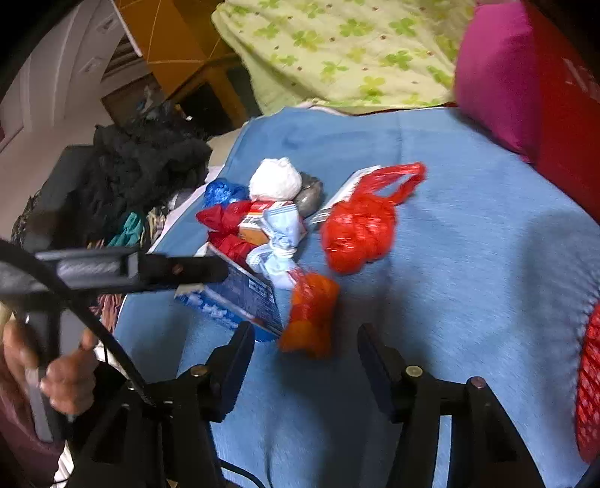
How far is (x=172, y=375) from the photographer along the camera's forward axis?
217 mm

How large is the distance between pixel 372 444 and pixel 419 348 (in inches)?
2.82

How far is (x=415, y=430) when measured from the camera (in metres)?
0.046

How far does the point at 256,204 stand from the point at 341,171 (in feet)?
0.482

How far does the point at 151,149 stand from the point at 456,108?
0.907 m

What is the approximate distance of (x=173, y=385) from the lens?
6.5 cm

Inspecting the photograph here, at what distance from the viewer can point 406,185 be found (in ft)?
0.651

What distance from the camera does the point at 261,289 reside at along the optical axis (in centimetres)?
20.5

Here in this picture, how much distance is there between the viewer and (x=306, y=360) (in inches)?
6.50

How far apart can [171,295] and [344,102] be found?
2.461ft

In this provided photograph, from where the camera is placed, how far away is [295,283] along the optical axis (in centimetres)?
18.4

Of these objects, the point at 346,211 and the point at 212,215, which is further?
the point at 212,215

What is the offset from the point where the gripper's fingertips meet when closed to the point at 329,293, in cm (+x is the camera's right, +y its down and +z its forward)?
(1.9, -1.3, 4.9)

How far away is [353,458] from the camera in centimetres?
10.5

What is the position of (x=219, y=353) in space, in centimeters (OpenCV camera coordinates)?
(-3.5, 3.8, 8.7)

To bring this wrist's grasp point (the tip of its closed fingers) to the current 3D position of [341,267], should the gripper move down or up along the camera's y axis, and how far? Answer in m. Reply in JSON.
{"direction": "up", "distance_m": 0.034}

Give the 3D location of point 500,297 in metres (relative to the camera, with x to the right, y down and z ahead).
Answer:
(0.149, 0.026, 0.126)

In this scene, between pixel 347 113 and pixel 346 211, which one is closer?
pixel 346 211

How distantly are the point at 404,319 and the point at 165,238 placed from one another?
1.735 feet

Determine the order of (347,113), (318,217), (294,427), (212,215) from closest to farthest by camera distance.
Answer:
(294,427), (318,217), (212,215), (347,113)

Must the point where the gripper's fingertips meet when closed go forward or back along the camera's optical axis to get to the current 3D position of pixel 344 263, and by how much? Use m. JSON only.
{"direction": "forward", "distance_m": 0.047}

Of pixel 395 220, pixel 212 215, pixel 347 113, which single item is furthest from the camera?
pixel 347 113

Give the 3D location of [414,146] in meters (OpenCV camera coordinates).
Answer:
(0.175, -0.185, 0.301)

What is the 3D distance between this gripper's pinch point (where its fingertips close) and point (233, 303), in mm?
61

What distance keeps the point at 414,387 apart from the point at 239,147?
0.736 meters

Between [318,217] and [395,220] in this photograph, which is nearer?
[395,220]

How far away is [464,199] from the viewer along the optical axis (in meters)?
0.197
